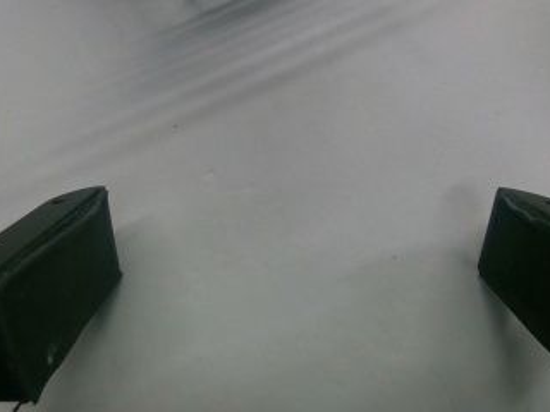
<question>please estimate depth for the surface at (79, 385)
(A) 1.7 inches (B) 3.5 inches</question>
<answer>B</answer>
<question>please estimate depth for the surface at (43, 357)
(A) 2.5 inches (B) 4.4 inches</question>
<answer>A</answer>
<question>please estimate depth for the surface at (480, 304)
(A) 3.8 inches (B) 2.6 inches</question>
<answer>A</answer>
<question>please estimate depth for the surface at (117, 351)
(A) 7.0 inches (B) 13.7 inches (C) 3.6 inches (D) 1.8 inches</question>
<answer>C</answer>
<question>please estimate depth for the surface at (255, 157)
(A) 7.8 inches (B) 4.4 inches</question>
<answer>B</answer>
